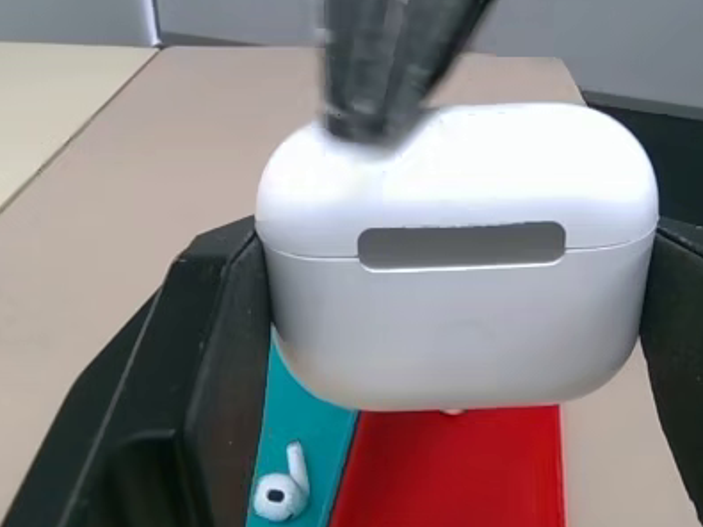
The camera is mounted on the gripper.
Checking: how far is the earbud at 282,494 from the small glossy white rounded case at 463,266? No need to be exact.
~18cm
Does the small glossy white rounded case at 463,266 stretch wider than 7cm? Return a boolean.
false
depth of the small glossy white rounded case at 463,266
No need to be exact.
~8cm
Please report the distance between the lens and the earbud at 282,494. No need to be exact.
~24cm
